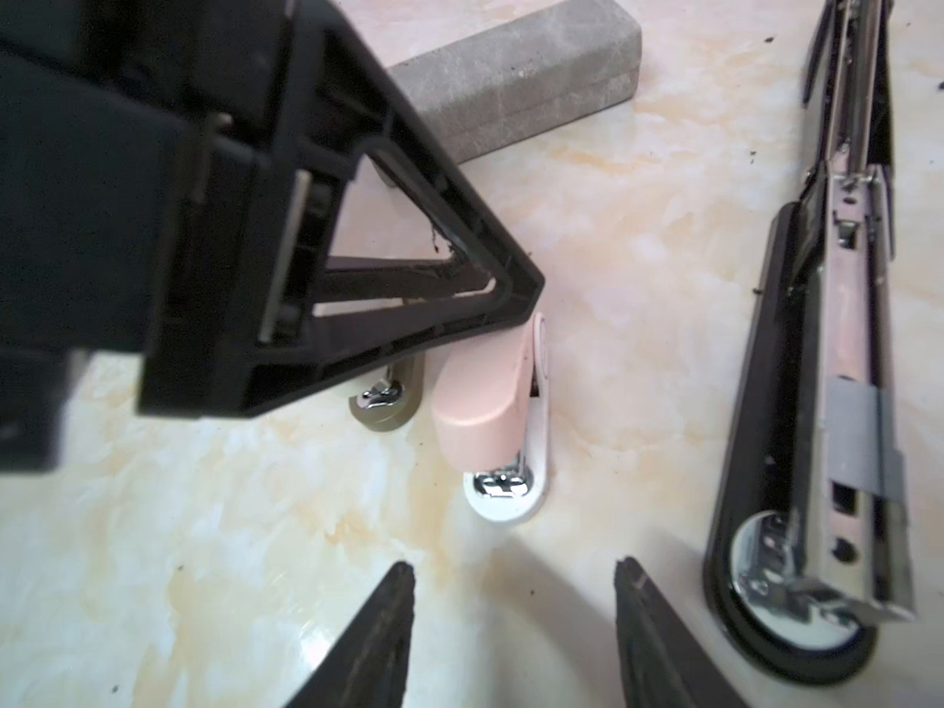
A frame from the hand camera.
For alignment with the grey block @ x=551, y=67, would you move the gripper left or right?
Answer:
right
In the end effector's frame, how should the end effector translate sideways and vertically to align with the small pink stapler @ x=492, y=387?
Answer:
left by 0.3 cm, up by 3.7 cm
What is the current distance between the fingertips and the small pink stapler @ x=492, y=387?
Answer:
approx. 4.3 cm
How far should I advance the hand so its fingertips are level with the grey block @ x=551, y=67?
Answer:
approx. 18.6 cm
